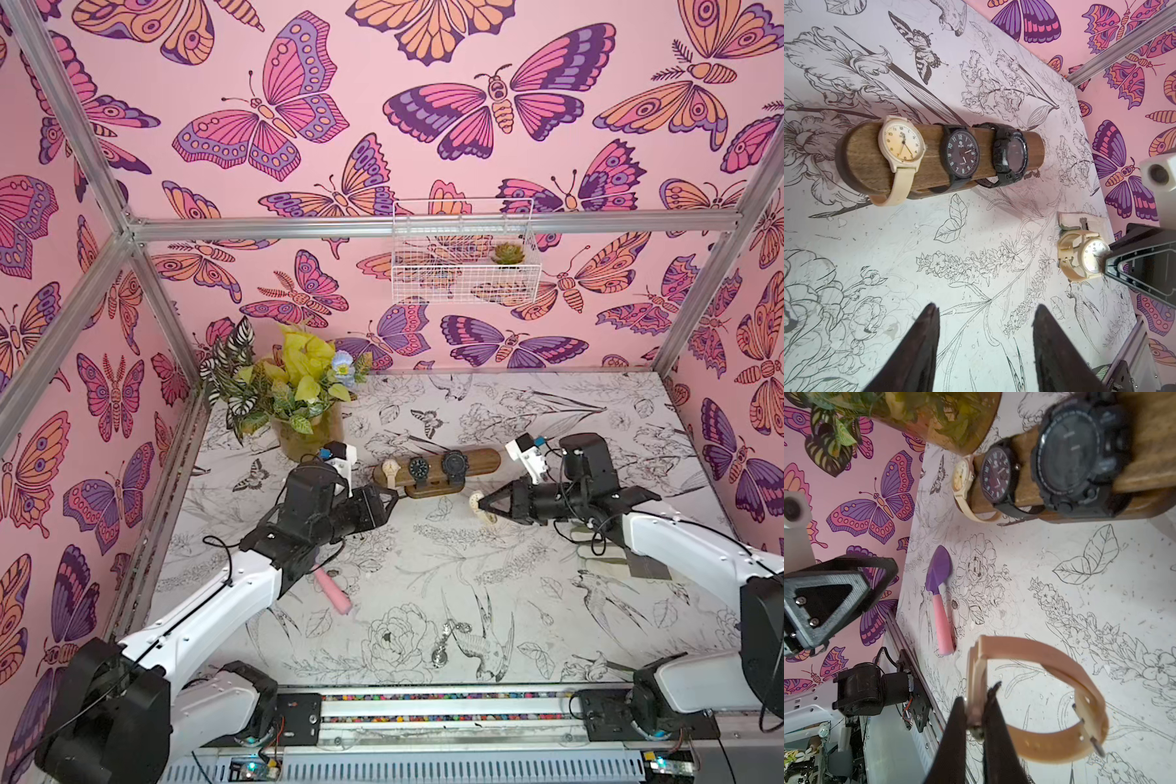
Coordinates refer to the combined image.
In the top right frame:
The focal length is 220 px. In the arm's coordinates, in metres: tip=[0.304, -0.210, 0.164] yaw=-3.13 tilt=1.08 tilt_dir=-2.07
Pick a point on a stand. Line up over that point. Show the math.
Stand: at (865, 159)
Spot straight below the gripper: (872, 305)
Gap right in the image ≈ -0.047 m
Gap up in the image ≈ 0.087 m
Image right, in the arm's axes = (cos(yaw), sin(yaw)) = (cos(-3.13), sin(-3.13)) = (-1.000, -0.012)
Image up, in the arm's axes = (-sin(yaw), cos(yaw)) = (0.012, -1.000)
Move = gap right × image right + gap up × image up = -0.047 × (-1.000, -0.012) + 0.087 × (0.012, -1.000) = (0.048, -0.086) m
Target = tip + move = (0.304, -0.210) + (0.048, -0.086) = (0.352, -0.296) m
Length of the move = √(0.048² + (-0.086)²) = 0.098 m
Lined up to begin with (within 0.02 m)? 0.098 ≥ 0.02, so no
